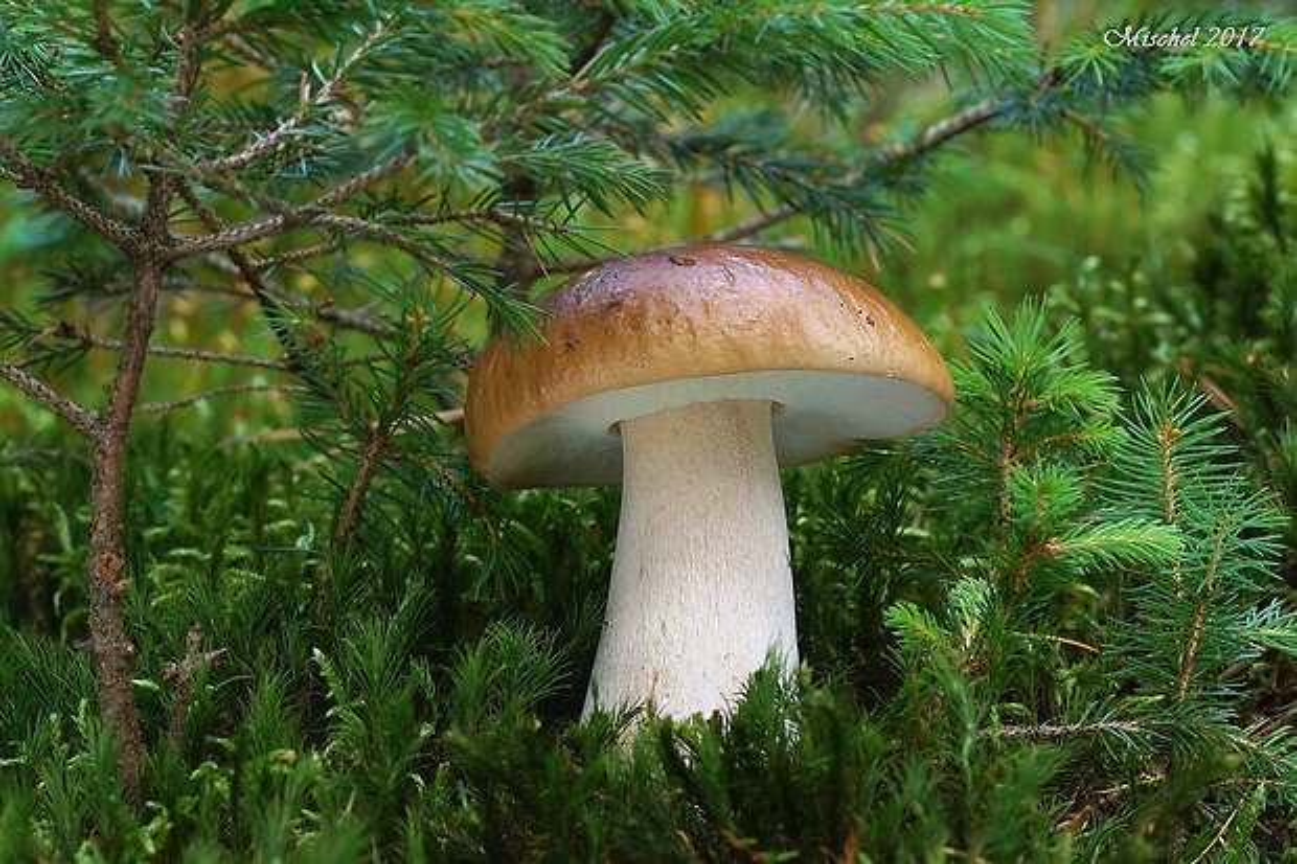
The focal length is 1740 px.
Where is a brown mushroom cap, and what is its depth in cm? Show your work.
Position in the image: (699, 360)
Endpoints: (469, 390), (925, 335)
Apparent span = sqrt((925 - 469)**2 + (390 - 335)**2) = 459 px
True span ~ 11.3 cm
Depth = focal length * true span / apparent span = 1740 * 11.3 / 459 = 42.8 cm
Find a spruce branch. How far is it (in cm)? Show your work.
Position in the image: (302, 111)
Endpoints: (214, 172), (390, 28)
Apparent span = sqrt((390 - 214)**2 + (172 - 28)**2) = 227 px
True span ~ 5.2 cm
Depth = focal length * true span / apparent span = 1740 * 5.2 / 227 = 39.9 cm
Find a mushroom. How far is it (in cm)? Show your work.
Position in the image: (699, 442)
Endpoints: (586, 714), (770, 249)
Apparent span = sqrt((770 - 586)**2 + (714 - 249)**2) = 500 px
True span ~ 13.1 cm
Depth = focal length * true span / apparent span = 1740 * 13.1 / 500 = 45.6 cm
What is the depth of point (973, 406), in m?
0.465
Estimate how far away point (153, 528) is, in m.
0.574
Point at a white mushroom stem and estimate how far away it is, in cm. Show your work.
Position in the image: (697, 561)
Endpoints: (676, 716), (718, 402)
Apparent span = sqrt((718 - 676)**2 + (716 - 402)**2) = 317 px
True span ~ 8.5 cm
Depth = focal length * true span / apparent span = 1740 * 8.5 / 317 = 46.7 cm
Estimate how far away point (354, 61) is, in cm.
38.5
